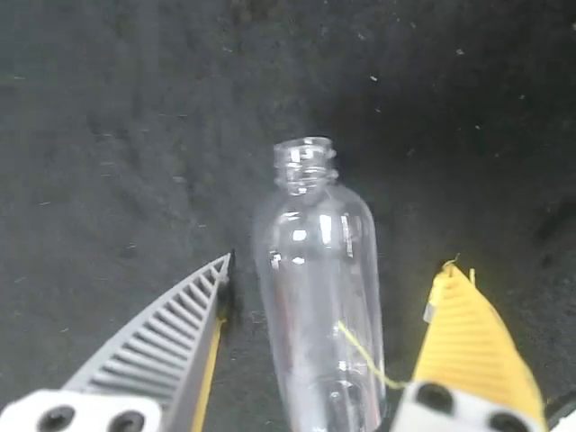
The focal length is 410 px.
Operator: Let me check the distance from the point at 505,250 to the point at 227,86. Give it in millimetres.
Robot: 119 millimetres
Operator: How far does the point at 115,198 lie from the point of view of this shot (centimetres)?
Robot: 17.3 centimetres
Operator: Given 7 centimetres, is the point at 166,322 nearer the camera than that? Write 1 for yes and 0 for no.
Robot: 0
